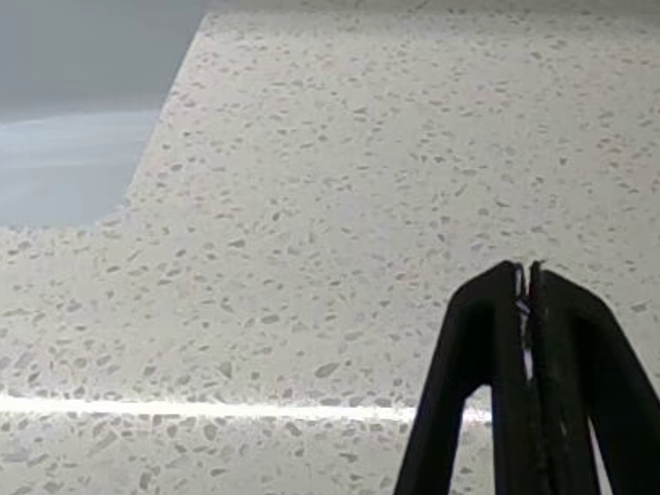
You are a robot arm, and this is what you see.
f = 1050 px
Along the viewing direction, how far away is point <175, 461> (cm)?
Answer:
23 centimetres
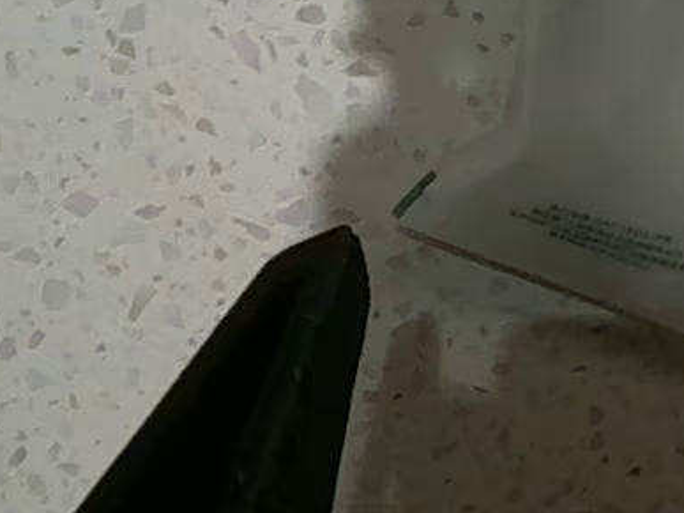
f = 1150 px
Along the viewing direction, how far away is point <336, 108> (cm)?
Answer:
20 centimetres
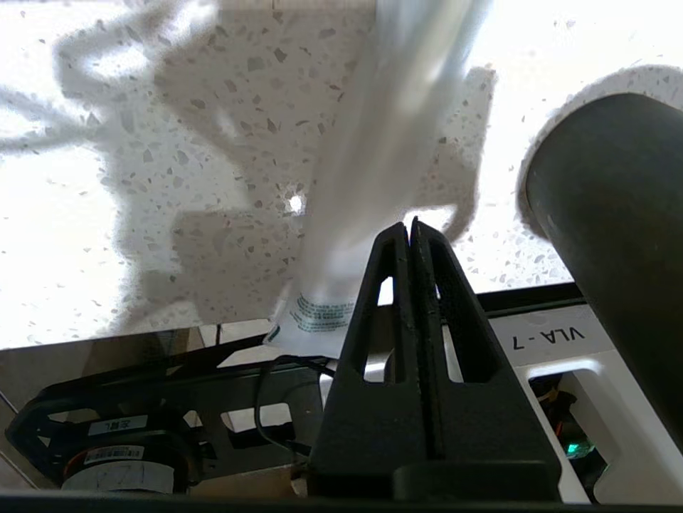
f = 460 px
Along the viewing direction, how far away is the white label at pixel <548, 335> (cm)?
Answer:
36 centimetres
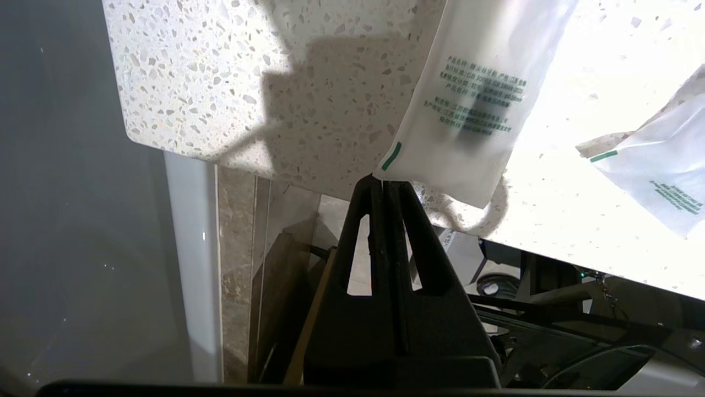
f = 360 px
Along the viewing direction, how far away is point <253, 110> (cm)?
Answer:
19 centimetres
